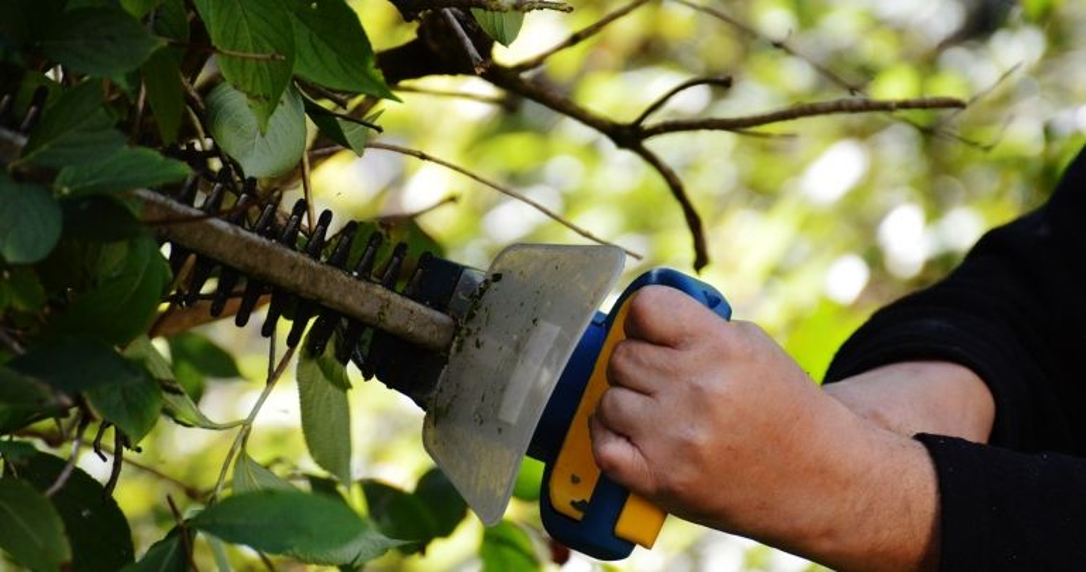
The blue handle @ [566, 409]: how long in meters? About 0.19 m
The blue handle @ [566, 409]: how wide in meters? About 0.08 m
